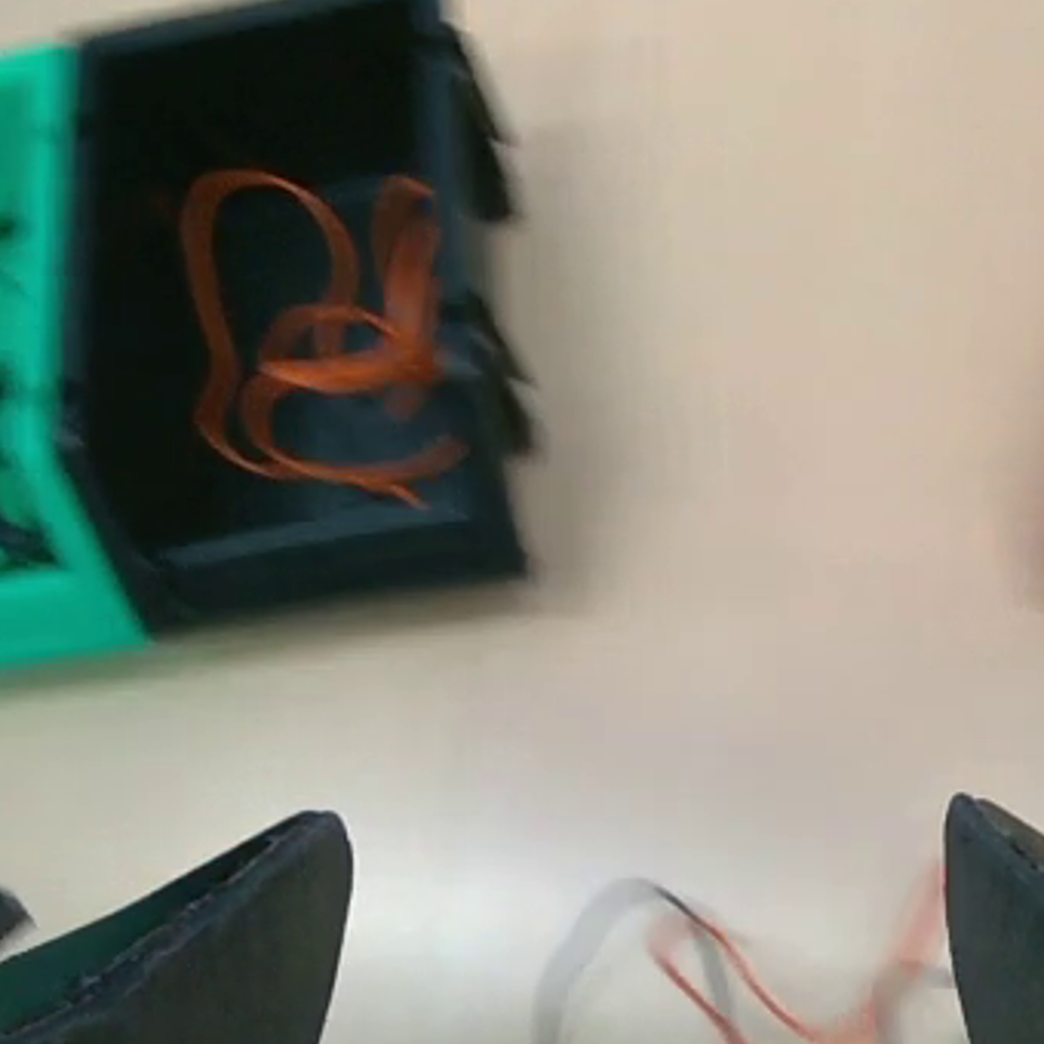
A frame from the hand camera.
Side to side, the width of the black bin is about 11.7 cm.
End to end, the black bin spans about 17.7 cm.
